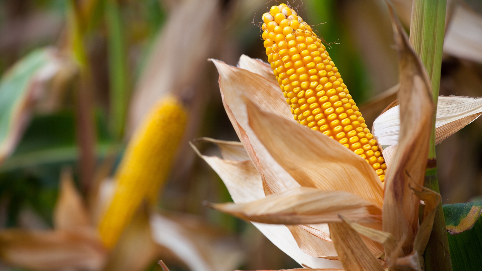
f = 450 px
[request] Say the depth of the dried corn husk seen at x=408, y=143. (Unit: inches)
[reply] 14.7
